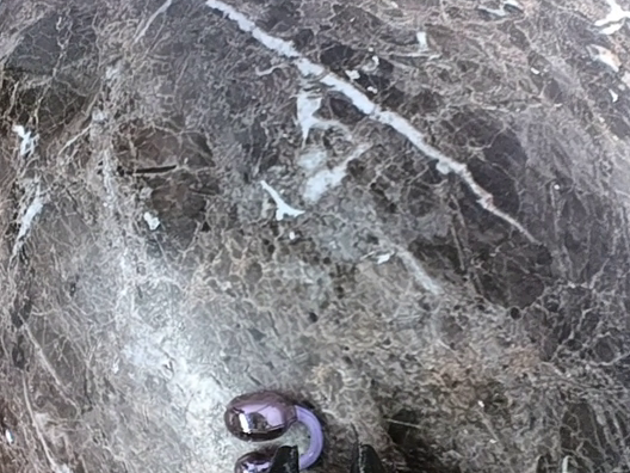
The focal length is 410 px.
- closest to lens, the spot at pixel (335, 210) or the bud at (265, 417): bud at (265, 417)
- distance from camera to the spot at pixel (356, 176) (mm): 129
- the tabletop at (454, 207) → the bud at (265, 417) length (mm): 82
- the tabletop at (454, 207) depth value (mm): 121
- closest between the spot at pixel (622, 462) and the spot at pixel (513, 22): spot at pixel (622, 462)
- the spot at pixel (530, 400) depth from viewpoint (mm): 99
